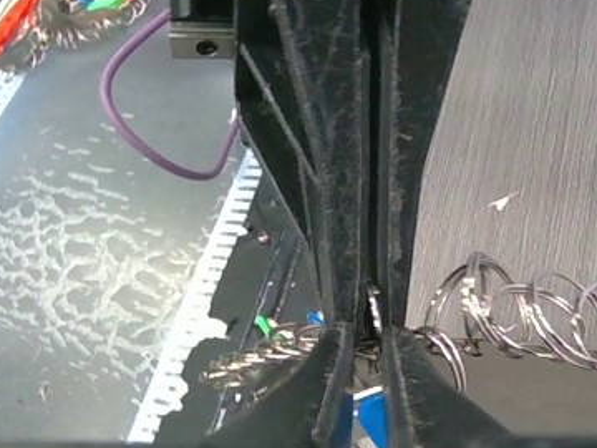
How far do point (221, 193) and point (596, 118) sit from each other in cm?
31.1

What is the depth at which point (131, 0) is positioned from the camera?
0.768 meters

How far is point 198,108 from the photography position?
0.646m

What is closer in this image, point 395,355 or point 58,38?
point 395,355

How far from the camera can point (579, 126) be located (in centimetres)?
47.1

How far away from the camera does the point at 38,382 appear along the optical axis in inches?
21.44

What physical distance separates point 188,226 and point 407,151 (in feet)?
1.456

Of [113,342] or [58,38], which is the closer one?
[113,342]

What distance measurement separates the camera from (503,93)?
1.690ft

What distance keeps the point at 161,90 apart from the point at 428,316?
398mm

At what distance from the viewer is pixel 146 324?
532mm

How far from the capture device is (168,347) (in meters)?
0.511

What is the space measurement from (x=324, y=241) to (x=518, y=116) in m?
0.394

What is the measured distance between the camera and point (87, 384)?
0.525m

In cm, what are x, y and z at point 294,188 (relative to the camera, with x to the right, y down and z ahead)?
(-0.1, -0.9, 17.8)

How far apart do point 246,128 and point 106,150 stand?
50.8cm

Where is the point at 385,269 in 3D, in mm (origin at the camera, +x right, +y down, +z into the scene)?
(20, 10, 147)

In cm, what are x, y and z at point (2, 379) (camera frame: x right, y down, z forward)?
(-24.3, 12.9, 56.1)

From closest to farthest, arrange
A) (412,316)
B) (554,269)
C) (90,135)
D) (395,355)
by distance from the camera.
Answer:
1. (395,355)
2. (554,269)
3. (412,316)
4. (90,135)

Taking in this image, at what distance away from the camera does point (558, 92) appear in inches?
19.50

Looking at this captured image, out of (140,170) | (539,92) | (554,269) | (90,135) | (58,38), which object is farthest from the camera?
(58,38)

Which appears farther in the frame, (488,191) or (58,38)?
(58,38)

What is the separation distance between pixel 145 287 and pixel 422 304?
23.6 centimetres
